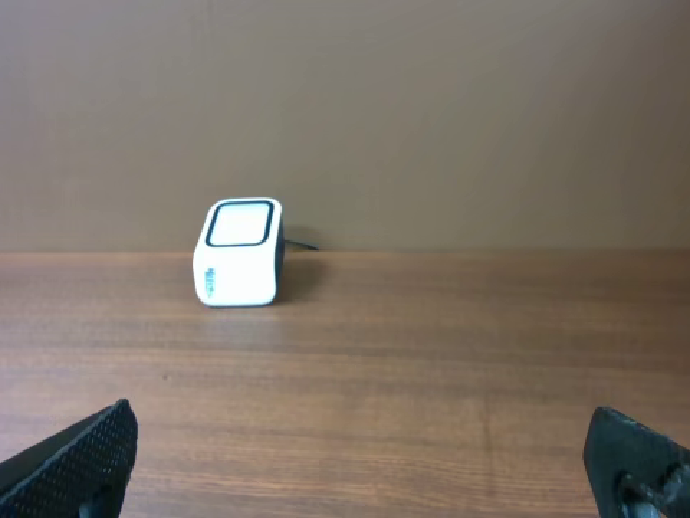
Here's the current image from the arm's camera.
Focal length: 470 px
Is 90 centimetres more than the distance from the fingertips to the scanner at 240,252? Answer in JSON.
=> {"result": true}
